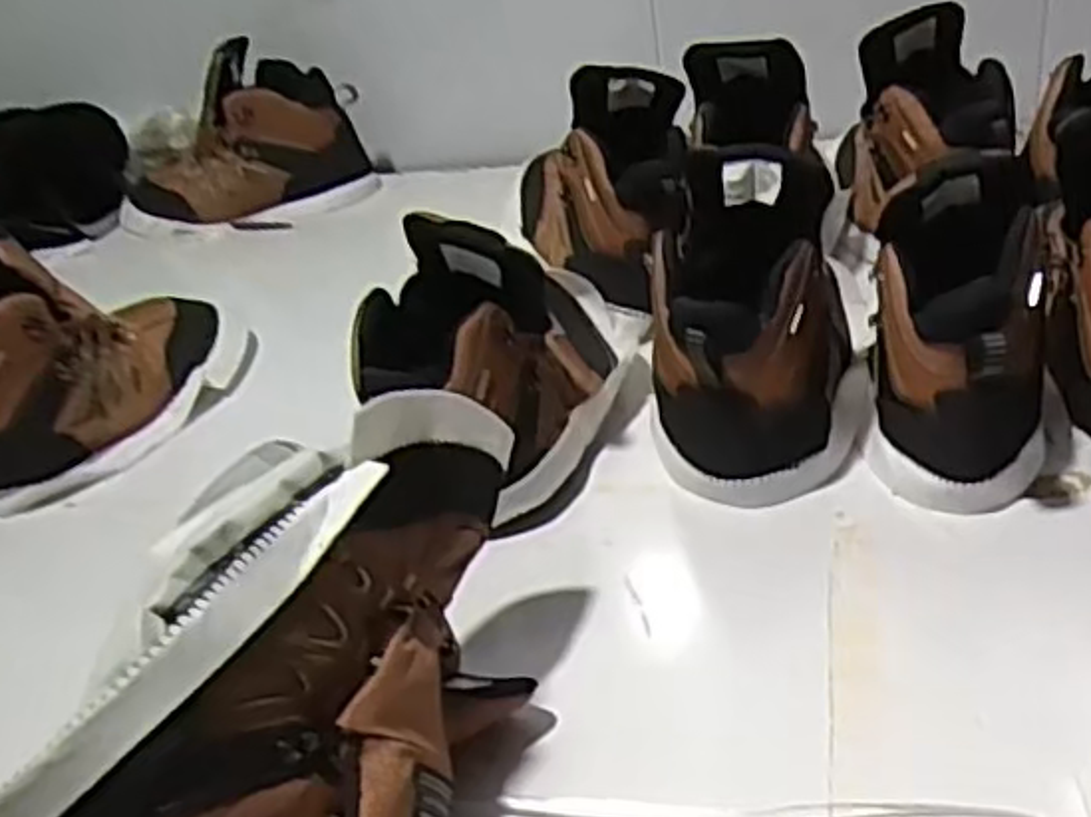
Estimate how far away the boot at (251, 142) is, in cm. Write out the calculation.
Edges: (131, 181), (376, 180)
Actual span ≈ 27.0 cm
Apparent span = √((376 - 131)² + (181 - 180)²) = 245 px
Focal length ≈ 1130 px
Depth = focal length · actual span / apparent span = 1130 · 27.0 / 245 = 124.5 cm
